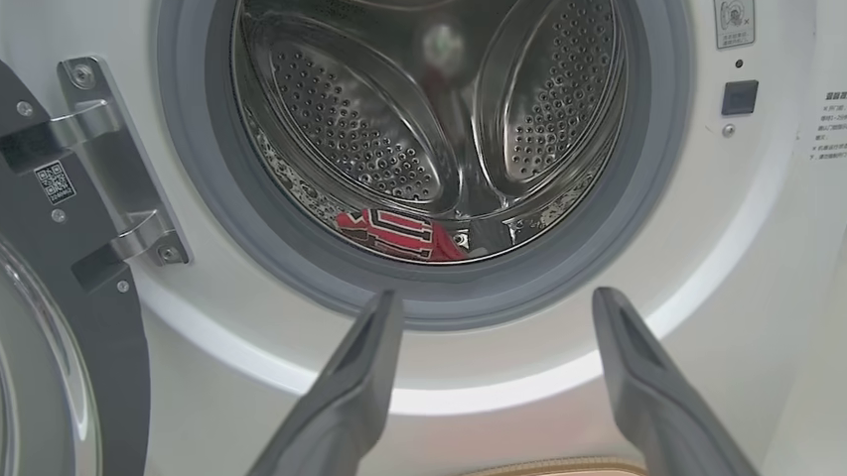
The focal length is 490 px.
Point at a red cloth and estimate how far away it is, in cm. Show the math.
Position in the image: (390, 233)
Edge pixels: (335, 219), (460, 250)
Apparent size = √((460 - 335)² + (250 - 219)²) = 129 px
Real size ≈ 10.2 cm
Distance from the camera = focal length · real size / apparent size = 490 · 10.2 / 129 = 38.7 cm
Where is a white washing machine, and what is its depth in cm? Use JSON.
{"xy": [703, 22], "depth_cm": 29.4}
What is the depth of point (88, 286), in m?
0.279
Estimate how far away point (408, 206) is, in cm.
40.8
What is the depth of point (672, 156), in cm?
33.2
